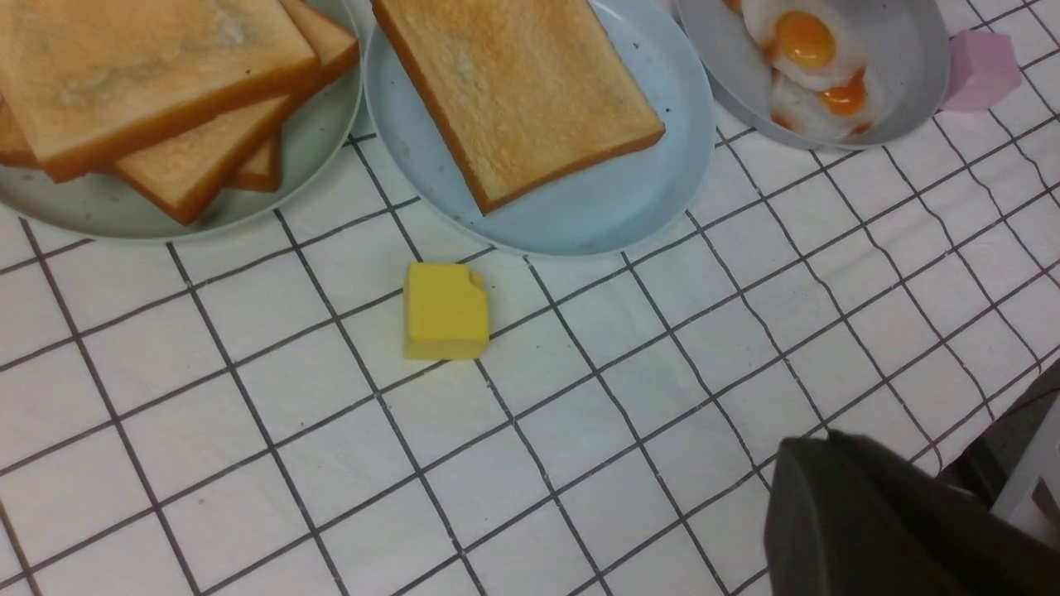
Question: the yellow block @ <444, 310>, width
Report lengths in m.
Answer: 0.036 m

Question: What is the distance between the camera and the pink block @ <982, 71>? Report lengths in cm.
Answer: 45.2 cm

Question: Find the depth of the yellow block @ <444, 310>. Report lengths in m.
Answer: 0.320 m

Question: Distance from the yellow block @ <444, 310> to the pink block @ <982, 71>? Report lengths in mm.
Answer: 365 mm

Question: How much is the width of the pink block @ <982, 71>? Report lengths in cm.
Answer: 4.2 cm

